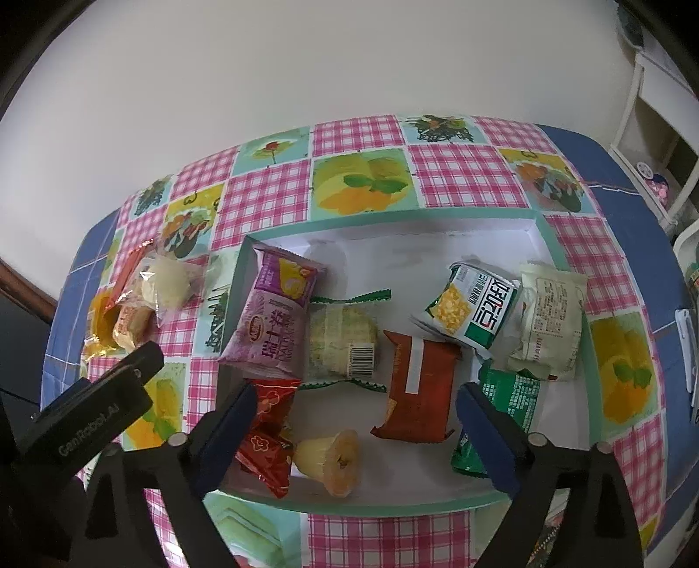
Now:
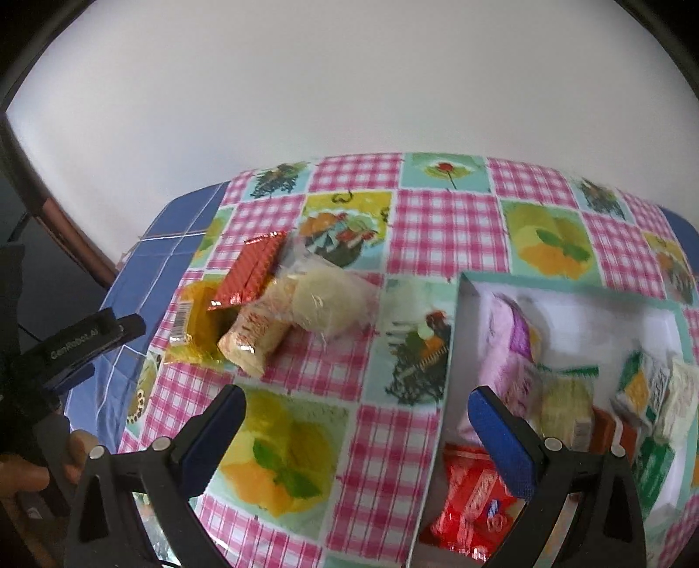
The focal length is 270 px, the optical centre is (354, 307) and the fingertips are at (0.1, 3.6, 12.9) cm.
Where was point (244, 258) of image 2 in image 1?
[125, 268]
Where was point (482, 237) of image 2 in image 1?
[287, 199]
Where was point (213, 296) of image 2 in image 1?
[107, 302]
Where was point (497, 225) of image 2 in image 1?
[304, 184]
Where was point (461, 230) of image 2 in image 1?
[270, 199]
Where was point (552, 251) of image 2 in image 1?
[357, 191]
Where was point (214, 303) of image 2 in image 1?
[107, 307]
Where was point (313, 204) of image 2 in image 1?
[172, 210]
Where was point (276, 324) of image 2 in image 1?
[139, 310]
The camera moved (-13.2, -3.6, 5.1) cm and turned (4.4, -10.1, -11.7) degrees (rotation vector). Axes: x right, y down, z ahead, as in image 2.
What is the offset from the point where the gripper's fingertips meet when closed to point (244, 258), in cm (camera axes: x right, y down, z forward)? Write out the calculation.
In image 1: (125, 268)
Lens distortion: too large to triangulate
Estimated depth ≈ 28.4 cm
Right of the camera ≈ -12.5 cm
Down from the camera ≈ -5.6 cm
From the fingertips = (right, down, depth) − fingertips = (-12.5, -5.6, 28.4) − (0.1, 3.6, 12.9) = (-12.6, -9.2, 15.5) cm
If I closed now, would that point be between the fingertips? no
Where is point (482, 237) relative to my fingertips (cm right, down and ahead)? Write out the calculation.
In image 1: (287, 199)
Lens distortion: too large to triangulate
Estimated depth ≈ 24.6 cm
Right of the camera ≈ 13.1 cm
Down from the camera ≈ -7.1 cm
From the fingertips = (right, down, depth) − fingertips = (13.1, -7.1, 24.6) − (0.1, 3.6, 12.9) = (13.0, -10.7, 11.7) cm
If I closed now, would that point be between the fingertips? no
